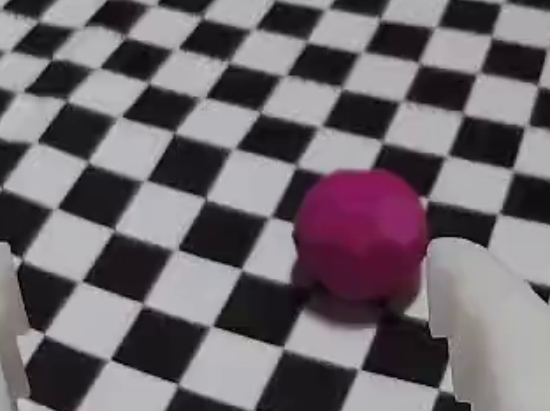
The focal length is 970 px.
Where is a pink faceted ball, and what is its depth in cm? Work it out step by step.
Pixel: (361, 220)
Opposite edges: (296, 235), (426, 235)
Size in the image = 426 - 296 = 130 px
Real size ~ 3.2 cm
Distance from the camera = focal length * real size / size in the image = 970 * 3.2 / 130 = 23.9 cm
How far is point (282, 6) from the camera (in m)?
0.346
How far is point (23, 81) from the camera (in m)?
0.313
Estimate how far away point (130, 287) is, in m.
0.249
